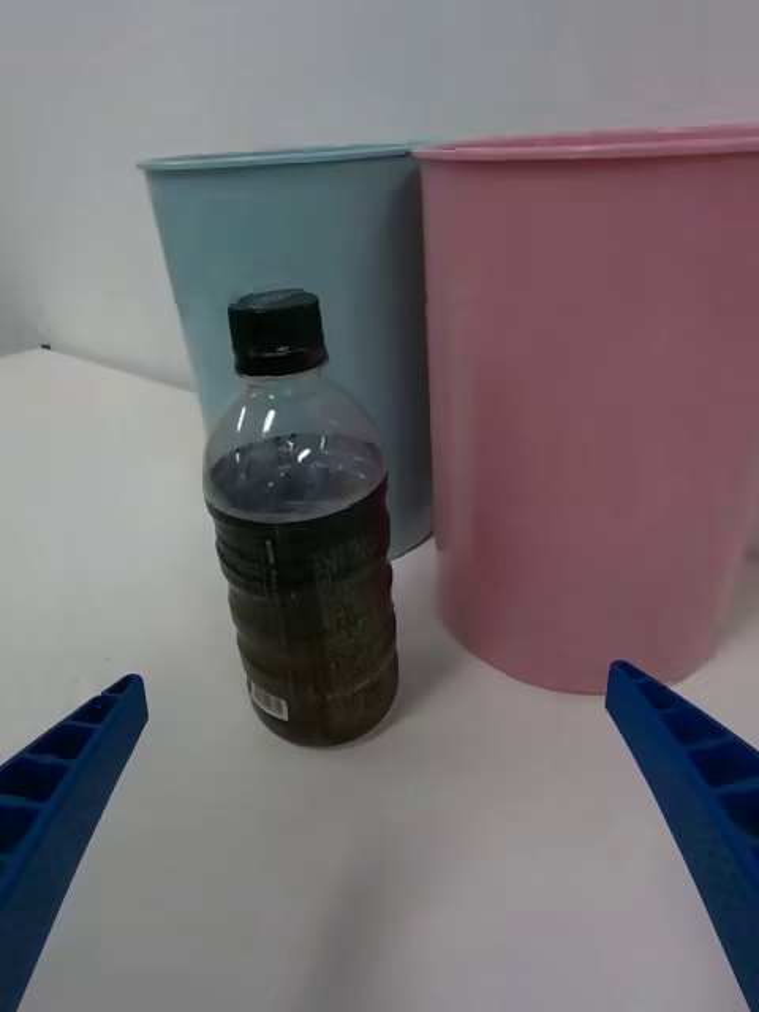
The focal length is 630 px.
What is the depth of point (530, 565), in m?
0.260
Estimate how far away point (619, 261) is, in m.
0.184
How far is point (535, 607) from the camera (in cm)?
26.9
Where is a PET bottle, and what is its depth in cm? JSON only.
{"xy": [301, 546], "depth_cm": 21.3}
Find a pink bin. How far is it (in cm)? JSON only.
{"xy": [601, 394], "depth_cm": 20.9}
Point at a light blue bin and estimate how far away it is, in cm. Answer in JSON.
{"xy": [372, 269], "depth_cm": 28.6}
